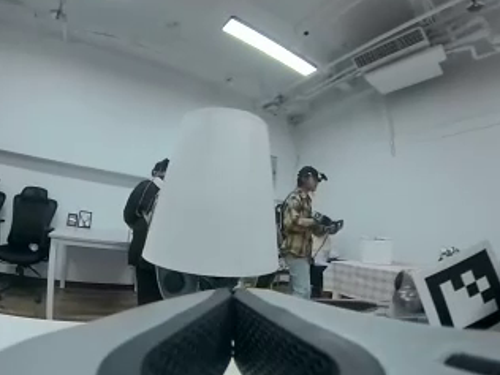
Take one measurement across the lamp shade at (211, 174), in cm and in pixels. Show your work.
Actual span ≈ 17.1 cm
Edges: (211, 108), (211, 276)
Span in the image = 276 − 108 = 168 px
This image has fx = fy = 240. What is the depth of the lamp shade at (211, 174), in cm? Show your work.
Distance = focal length × actual span / span in the image = 240 × 17.1 / 168 = 24.4 cm
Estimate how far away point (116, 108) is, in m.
2.83
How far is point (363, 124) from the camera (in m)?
3.23
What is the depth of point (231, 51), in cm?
303.4
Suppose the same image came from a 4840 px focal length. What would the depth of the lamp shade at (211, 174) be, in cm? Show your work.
Distance = focal length × actual span / span in the image = 4840 × 17.1 / 168 = 492.6 cm
